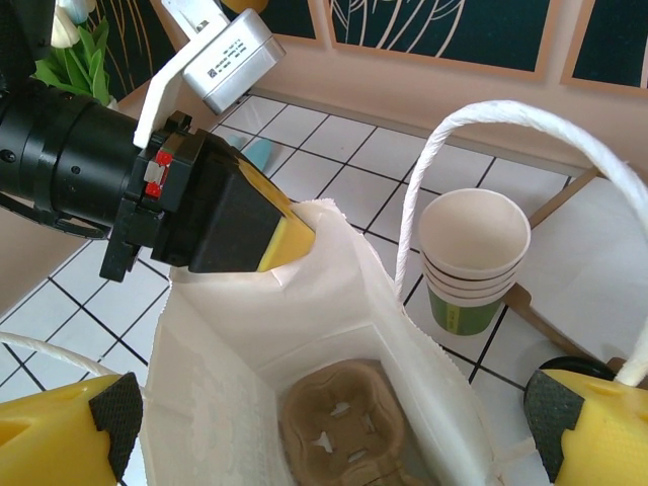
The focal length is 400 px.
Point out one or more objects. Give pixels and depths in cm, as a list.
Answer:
- brown cardboard carrier [349,425]: 39.3 cm

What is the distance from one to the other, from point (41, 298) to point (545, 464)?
0.708 meters

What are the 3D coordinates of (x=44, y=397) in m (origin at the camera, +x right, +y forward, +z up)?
(-0.055, 0.078, -0.029)

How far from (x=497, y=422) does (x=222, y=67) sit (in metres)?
0.383

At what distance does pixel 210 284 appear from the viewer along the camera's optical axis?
8.91 inches

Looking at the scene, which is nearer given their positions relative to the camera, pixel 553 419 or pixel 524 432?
pixel 553 419

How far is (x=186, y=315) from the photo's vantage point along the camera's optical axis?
8.80 inches

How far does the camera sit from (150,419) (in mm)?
165

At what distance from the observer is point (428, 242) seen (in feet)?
1.104

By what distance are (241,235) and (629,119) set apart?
50.7 centimetres

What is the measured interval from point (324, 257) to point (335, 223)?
0.024 meters

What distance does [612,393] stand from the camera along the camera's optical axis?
0.249 ft

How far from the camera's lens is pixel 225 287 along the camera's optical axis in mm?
233

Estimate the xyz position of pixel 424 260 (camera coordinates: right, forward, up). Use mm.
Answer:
(88, 349, -12)

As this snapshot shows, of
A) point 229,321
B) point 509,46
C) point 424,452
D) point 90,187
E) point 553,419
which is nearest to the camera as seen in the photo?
point 553,419

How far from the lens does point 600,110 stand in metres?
0.484

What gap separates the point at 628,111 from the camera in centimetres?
46.6

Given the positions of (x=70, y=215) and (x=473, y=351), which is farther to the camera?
(x=473, y=351)
